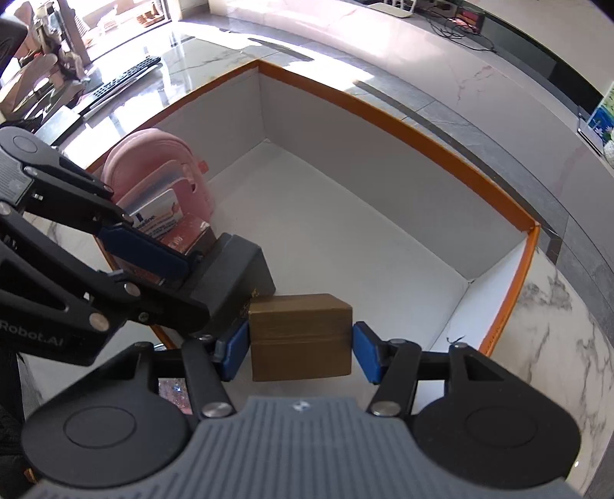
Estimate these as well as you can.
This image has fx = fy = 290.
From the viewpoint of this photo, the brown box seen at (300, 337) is 13.8 centimeters away.
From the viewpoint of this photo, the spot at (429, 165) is 20.4 centimeters away.
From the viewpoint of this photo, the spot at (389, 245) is 27.7 centimeters away.
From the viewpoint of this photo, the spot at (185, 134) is 24.7 centimeters away.
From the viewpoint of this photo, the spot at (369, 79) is 112.0 centimeters away.
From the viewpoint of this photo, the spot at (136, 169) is 18.8 centimeters away.
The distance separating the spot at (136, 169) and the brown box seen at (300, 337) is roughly 17.5 centimeters.
